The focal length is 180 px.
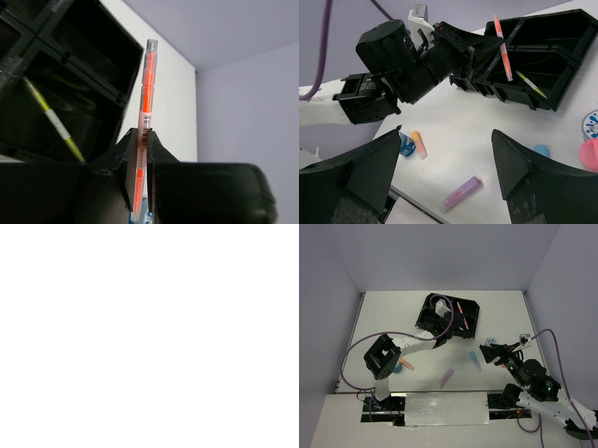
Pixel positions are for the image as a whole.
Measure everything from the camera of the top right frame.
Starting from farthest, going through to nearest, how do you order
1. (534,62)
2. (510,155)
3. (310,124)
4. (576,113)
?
1. (534,62)
2. (576,113)
3. (310,124)
4. (510,155)

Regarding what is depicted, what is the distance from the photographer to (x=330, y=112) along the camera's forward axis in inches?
10.85

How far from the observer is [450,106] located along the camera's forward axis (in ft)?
2.026

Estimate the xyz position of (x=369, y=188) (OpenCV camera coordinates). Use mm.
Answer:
(-44, 41, 96)

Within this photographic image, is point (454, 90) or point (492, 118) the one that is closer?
point (492, 118)

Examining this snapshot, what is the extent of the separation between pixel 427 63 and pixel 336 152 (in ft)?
2.279

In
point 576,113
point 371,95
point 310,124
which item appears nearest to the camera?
point 371,95

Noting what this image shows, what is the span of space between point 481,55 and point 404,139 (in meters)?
0.391

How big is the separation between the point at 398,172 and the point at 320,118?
36.8cm

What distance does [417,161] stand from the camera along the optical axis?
22.56 inches

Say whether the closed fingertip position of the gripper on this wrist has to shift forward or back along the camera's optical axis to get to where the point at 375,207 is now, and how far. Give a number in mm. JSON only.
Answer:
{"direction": "back", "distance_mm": 47}

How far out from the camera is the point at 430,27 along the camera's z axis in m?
0.311

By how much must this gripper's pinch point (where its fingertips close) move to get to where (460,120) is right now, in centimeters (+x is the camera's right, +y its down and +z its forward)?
(2.8, 1.1, 40.8)

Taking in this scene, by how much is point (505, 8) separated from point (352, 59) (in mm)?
660

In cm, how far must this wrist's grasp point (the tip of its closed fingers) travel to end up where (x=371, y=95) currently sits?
16.3

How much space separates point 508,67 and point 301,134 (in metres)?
0.761

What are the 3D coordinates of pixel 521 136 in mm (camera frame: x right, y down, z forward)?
(155, 60, 415)

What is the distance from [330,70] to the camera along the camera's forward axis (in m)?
0.733

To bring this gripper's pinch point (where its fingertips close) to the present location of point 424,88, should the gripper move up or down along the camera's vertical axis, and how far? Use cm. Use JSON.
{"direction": "up", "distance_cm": 5.3}

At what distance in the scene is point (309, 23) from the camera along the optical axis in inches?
26.78

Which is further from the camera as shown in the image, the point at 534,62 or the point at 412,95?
the point at 534,62

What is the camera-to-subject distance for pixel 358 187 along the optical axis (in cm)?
8.5

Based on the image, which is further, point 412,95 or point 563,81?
point 563,81

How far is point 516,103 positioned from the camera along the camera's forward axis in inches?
18.51

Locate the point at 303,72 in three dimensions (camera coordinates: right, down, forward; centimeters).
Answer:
(-55.2, -14.1, 67.0)

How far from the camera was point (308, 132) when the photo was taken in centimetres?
68.5

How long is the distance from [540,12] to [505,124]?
1.411 ft
